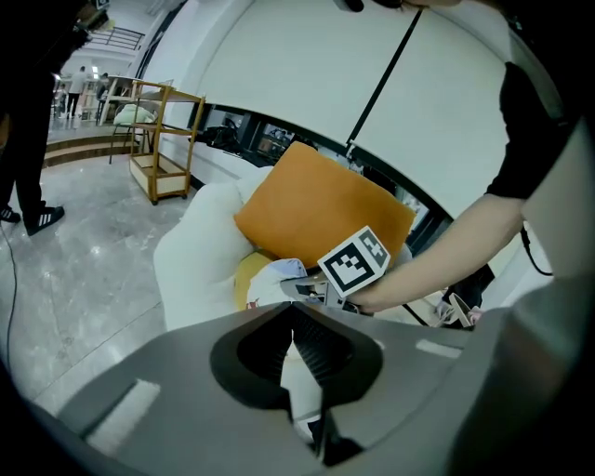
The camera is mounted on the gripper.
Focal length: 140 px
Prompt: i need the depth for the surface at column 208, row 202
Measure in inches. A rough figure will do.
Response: Approximately 16 in

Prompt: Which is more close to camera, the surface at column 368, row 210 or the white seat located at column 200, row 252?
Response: The white seat located at column 200, row 252

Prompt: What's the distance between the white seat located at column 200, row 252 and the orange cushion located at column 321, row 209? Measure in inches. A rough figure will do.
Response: Approximately 14 in

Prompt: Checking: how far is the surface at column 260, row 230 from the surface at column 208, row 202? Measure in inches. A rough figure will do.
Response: Approximately 8 in

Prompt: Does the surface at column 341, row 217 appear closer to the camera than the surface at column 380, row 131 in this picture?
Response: Yes

